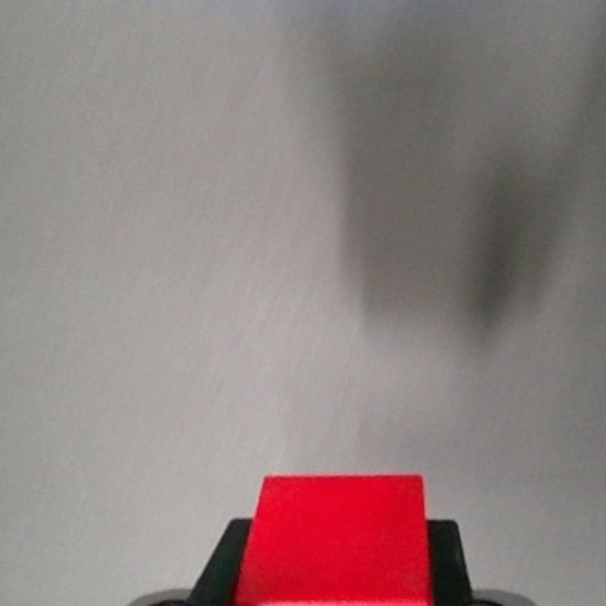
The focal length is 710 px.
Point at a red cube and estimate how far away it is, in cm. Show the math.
Location: (335, 583)
Opposite edges: (237, 599), (430, 599)
Size in the image = 430 − 237 = 193 px
Real size ≈ 3.4 cm
Depth = focal length × real size / size in the image = 710 × 3.4 / 193 = 12.5 cm
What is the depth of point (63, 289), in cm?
20.8
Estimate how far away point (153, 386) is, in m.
0.219
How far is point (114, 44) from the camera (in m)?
0.172
